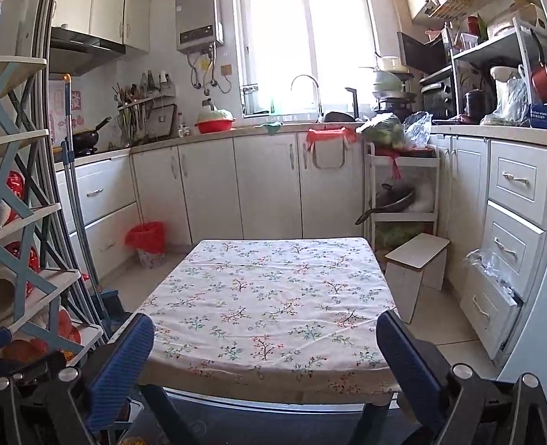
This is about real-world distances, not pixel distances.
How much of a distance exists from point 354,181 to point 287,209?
0.428 meters

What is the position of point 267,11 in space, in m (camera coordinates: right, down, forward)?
(-0.036, -1.747, 1.802)

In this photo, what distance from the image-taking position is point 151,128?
6.528 ft

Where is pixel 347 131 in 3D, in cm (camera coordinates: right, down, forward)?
(37.9, -47.2, 133.7)

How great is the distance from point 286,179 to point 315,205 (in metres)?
0.220

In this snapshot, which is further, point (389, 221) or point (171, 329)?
point (389, 221)

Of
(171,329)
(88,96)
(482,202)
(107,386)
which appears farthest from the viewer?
(88,96)

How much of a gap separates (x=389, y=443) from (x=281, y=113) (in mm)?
2080

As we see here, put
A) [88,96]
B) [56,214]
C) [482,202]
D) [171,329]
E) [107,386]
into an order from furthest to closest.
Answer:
[88,96], [482,202], [56,214], [171,329], [107,386]

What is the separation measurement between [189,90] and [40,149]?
5.488 feet

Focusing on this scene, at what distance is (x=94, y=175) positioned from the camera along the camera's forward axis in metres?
1.340

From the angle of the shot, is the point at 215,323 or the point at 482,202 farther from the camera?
the point at 482,202

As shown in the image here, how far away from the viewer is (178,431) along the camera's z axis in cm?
47.9

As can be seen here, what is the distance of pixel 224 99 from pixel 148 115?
639mm

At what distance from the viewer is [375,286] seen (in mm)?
523

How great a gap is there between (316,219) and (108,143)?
6.060 ft

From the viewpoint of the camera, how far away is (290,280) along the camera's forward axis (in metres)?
0.589

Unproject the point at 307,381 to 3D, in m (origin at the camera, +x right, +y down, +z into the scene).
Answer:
(0.047, 0.212, 0.325)

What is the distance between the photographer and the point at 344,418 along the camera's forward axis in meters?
0.618

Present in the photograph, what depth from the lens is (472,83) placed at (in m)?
1.097

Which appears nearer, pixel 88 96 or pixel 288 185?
pixel 288 185

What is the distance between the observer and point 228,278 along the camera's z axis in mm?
617

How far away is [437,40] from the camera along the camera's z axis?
50.21 inches
